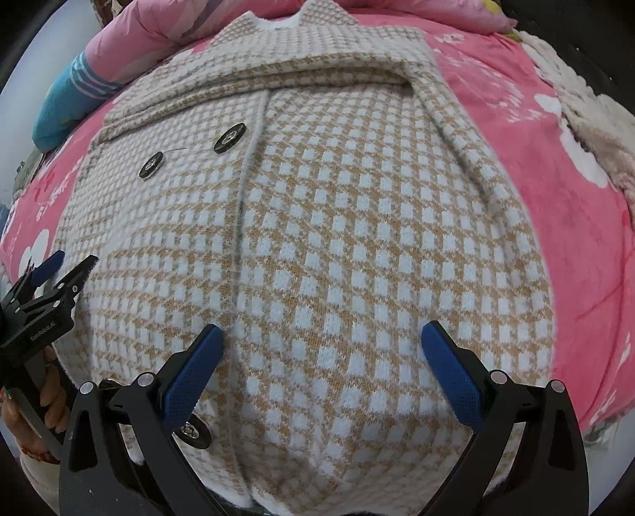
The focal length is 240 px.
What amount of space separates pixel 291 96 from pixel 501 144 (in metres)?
0.587

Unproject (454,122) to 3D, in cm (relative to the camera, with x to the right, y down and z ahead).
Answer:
(29.2, -30.2, 41.4)

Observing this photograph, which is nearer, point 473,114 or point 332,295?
point 332,295

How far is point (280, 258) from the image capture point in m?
0.364

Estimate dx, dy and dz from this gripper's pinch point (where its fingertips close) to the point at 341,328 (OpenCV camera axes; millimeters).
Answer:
(27, 55, 196)

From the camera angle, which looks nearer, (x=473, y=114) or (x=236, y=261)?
(x=236, y=261)

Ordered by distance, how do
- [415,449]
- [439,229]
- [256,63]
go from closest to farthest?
1. [415,449]
2. [439,229]
3. [256,63]

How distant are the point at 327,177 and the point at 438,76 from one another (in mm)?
463

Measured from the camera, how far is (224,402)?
31.3cm

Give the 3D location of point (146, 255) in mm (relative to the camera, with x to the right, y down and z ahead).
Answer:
(-344, -11, 391)

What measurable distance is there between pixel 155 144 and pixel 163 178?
8.87 inches

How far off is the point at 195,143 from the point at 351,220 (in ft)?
1.495

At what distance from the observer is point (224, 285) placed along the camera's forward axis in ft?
1.191

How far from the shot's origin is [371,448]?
0.855 ft

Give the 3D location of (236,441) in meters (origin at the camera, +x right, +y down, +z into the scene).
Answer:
(-0.143, 0.303, 0.311)

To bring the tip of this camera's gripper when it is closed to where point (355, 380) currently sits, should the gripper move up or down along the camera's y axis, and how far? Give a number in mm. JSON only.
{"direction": "down", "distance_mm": 121}

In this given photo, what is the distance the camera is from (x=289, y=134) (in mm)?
487

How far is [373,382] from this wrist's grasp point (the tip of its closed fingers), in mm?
219

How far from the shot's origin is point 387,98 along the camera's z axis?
0.538 metres

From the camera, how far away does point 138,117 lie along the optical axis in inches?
24.27

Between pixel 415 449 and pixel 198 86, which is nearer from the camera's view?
pixel 415 449

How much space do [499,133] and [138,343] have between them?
3.267ft

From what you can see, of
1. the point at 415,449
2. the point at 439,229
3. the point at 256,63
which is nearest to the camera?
the point at 415,449

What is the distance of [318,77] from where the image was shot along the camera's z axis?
1.830 ft

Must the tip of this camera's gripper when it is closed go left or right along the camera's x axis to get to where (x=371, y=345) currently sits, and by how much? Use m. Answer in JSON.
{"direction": "right", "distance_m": 0.068}

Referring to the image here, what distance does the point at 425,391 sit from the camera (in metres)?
0.290

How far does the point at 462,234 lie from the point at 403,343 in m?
0.213
